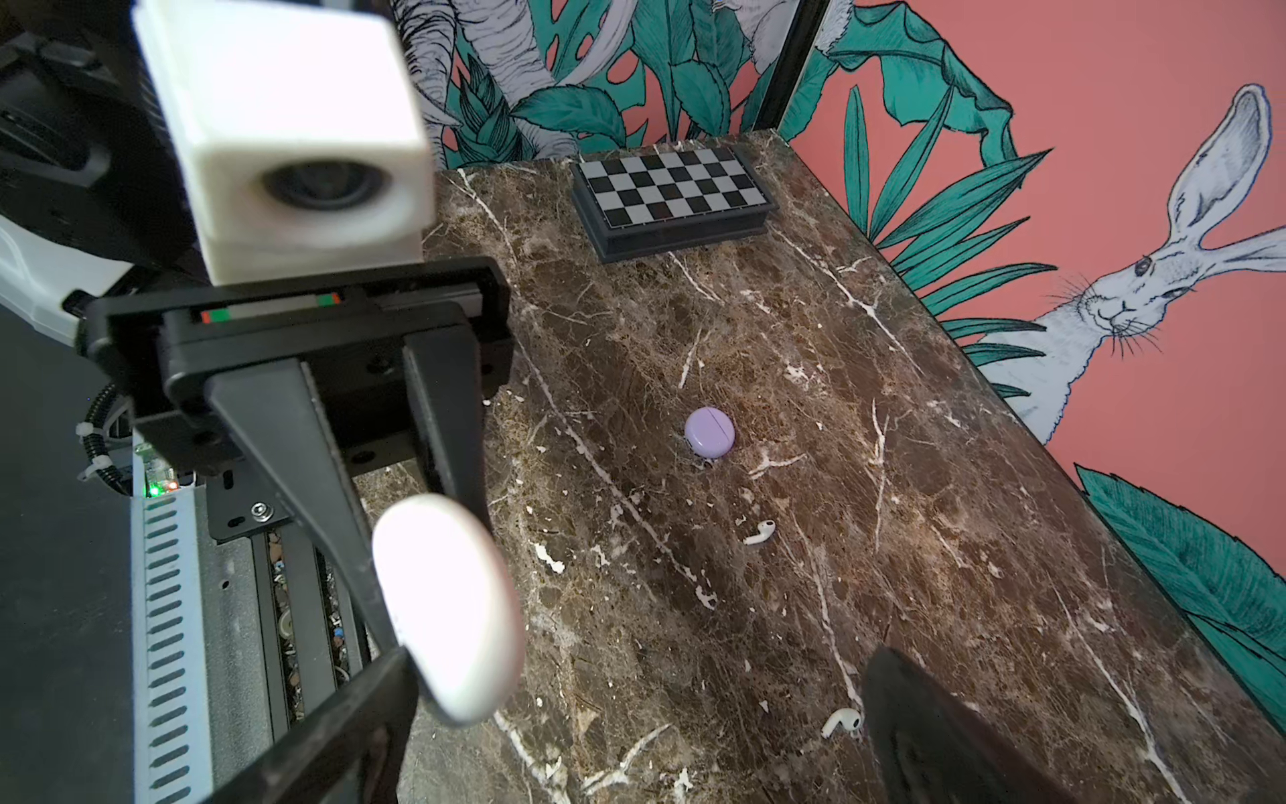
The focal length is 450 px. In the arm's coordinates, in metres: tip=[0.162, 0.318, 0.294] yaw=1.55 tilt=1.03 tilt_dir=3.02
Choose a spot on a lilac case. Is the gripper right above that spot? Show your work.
Lilac case: pixel (708, 431)
Spot straight below the gripper: (567, 704)
Gap right in the picture ~ 0.119 m
Gap up in the picture ~ 0.212 m
Picture right, in the arm's axes = (cos(yaw), sin(yaw)) = (cos(1.55), sin(1.55)) = (0.021, 1.000)
Picture up, in the arm's axes = (-sin(yaw), cos(yaw)) = (-1.000, 0.021)
Move = gap right * picture right + gap up * picture up = 0.119 * (0.021, 1.000) + 0.212 * (-1.000, 0.021) = (-0.210, 0.123) m
Goal = tip + move = (0.162, 0.318) + (-0.210, 0.123) = (-0.048, 0.441) m
Distance to move = sqrt((-0.210)**2 + 0.123**2) = 0.243 m
Lined up (within 0.02 m)? 0.243 >= 0.02, so no
